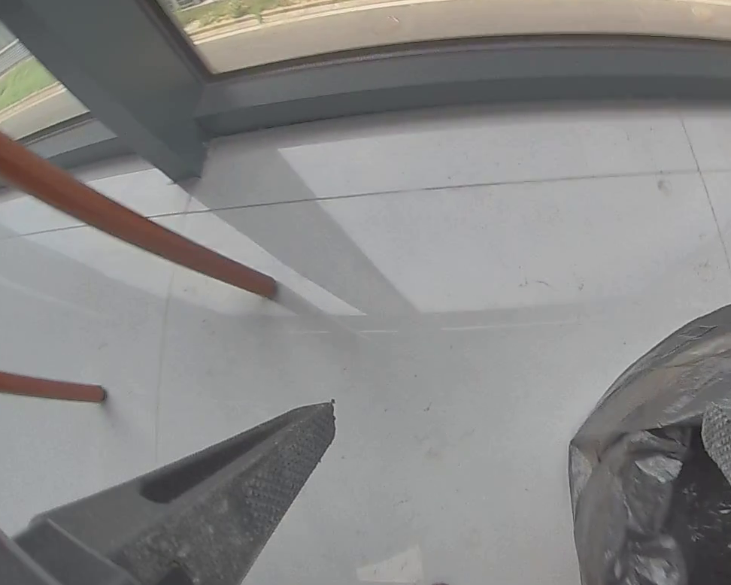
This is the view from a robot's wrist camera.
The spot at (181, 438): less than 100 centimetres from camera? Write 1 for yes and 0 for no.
1
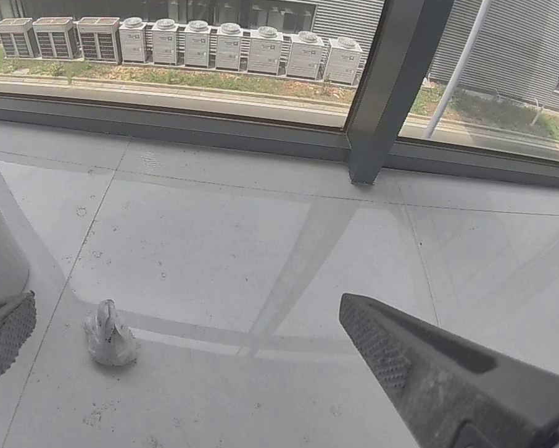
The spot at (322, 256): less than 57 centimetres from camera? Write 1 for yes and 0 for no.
0
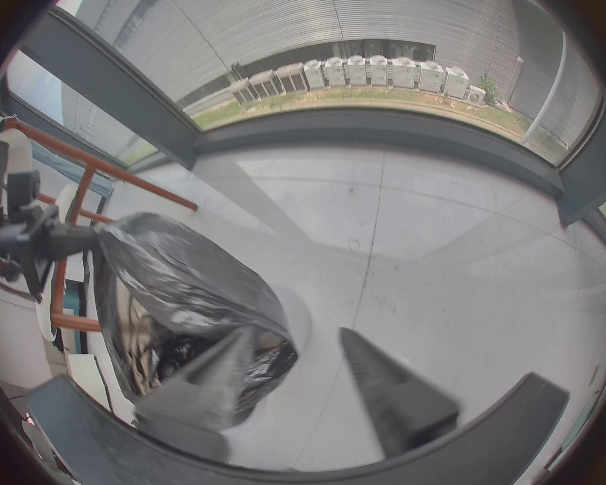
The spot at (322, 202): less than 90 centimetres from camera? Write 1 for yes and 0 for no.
1
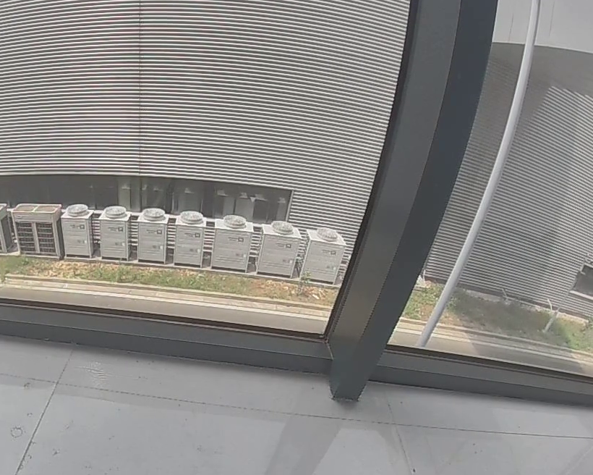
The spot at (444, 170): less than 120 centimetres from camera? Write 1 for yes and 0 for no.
1
